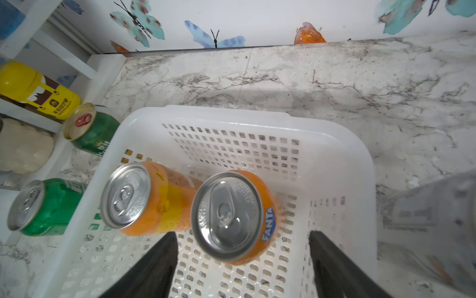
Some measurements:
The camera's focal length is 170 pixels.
The white basket near <311, 159> is placed, relative to the orange can near <147, 194>, to the right in this shot.
If the robot picked up the white basket near <311, 159>, it would carry it to the silver can near <427, 216> by moving it to the right in the frame.
the depth move for the white basket near <311, 159> to reach the silver can near <427, 216>, relative to the camera, is closer
